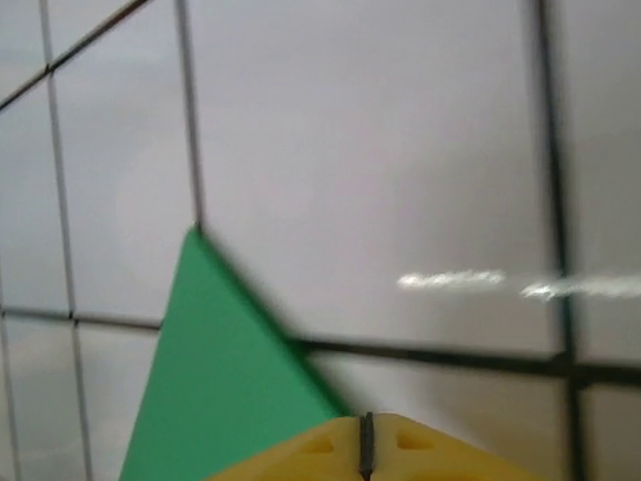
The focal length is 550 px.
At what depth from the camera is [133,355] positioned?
0.620ft

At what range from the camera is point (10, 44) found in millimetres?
255

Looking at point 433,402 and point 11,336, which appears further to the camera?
point 11,336

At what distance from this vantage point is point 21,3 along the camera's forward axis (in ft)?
0.790

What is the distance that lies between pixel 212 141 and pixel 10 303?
0.196 meters

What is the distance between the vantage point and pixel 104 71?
0.620 feet

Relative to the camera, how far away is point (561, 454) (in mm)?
84

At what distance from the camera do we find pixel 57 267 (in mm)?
233

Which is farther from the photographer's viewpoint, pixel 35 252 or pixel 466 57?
pixel 35 252

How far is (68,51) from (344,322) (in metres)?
0.162

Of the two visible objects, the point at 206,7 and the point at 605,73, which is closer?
the point at 605,73

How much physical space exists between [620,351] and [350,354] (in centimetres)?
5.5

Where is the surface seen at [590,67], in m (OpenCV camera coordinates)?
(0.039, -0.025, 0.077)

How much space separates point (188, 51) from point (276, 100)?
0.041 meters

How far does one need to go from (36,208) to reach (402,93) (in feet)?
0.659

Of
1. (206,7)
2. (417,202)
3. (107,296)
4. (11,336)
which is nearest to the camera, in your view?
(417,202)

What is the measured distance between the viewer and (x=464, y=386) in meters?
0.096

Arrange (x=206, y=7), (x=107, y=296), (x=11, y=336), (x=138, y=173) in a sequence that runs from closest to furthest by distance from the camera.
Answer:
1. (x=206, y=7)
2. (x=138, y=173)
3. (x=107, y=296)
4. (x=11, y=336)

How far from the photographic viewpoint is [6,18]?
25.6 centimetres

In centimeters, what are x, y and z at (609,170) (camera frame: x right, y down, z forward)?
(4.2, -1.0, 7.6)

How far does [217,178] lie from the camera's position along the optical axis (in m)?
0.146

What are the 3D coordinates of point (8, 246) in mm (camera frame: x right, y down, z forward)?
(-154, 3, 278)
